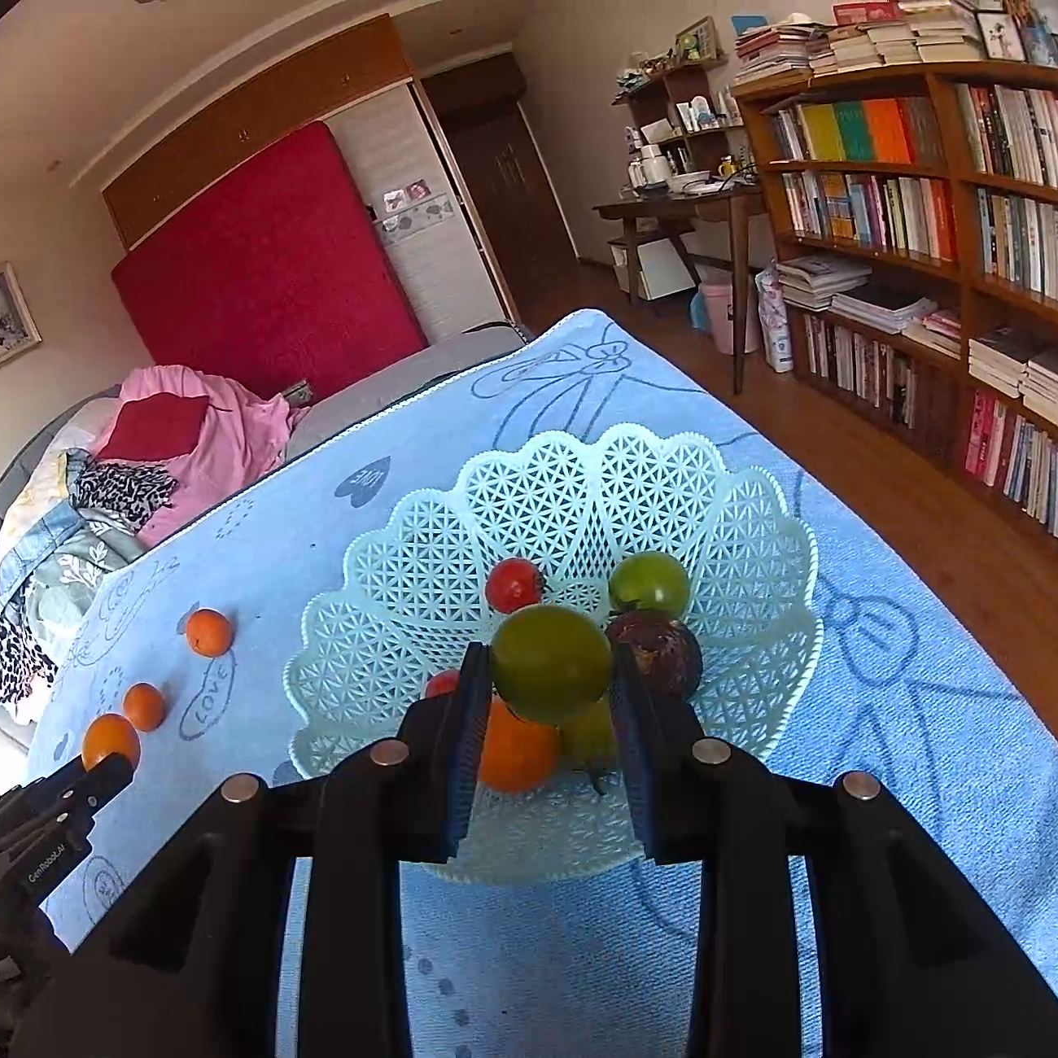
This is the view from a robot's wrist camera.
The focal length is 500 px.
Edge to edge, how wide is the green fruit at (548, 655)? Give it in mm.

28

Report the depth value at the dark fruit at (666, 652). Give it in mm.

174

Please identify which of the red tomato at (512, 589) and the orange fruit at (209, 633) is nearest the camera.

red tomato

